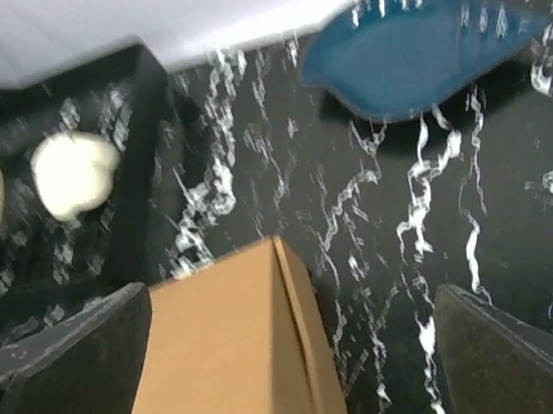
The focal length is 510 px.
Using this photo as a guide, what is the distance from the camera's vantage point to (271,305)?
0.31 meters

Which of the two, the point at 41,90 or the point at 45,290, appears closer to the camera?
the point at 45,290

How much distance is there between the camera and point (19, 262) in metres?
0.58

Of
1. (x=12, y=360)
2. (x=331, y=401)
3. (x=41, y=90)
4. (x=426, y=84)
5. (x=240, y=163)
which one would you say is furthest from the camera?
(x=41, y=90)

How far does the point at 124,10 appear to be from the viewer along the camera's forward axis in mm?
592

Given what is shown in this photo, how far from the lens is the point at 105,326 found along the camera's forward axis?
4.50 inches

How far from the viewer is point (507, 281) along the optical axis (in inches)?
13.81

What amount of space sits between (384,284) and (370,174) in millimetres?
103

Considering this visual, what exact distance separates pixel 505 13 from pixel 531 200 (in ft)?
0.55

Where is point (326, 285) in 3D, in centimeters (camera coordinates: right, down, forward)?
(4.1, 6.4, 40.9)

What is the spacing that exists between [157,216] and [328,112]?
0.20m

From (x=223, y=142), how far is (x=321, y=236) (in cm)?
16.7

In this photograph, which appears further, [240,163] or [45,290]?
[240,163]

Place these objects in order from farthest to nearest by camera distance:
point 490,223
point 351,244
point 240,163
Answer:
point 240,163 → point 351,244 → point 490,223

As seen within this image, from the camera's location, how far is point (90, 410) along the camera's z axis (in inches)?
4.16

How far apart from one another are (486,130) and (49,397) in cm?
40.1

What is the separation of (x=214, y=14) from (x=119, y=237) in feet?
0.96

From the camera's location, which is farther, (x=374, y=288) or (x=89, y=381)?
(x=374, y=288)

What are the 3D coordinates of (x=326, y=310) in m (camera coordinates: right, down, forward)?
(0.040, 0.082, 0.398)

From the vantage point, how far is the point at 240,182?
0.50m

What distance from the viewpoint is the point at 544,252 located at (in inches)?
13.76

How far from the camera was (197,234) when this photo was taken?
0.49 meters

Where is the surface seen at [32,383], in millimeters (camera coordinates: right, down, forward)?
(-40, 29, 84)
